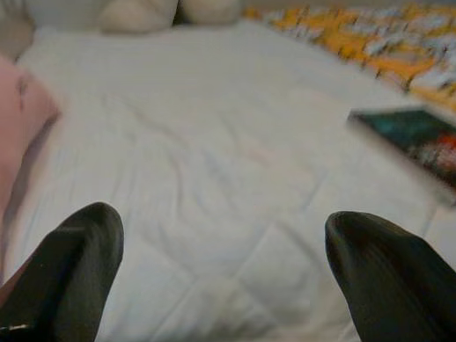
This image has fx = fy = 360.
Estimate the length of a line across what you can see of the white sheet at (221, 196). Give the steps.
Actual size: about 46.9 cm
Endpoints: (23, 203), (428, 189)
Apparent size = sqrt((428 - 23)^2 + (203 - 189)^2) = 405 px
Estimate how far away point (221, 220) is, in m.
0.382
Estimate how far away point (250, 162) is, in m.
0.471
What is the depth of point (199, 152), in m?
0.492
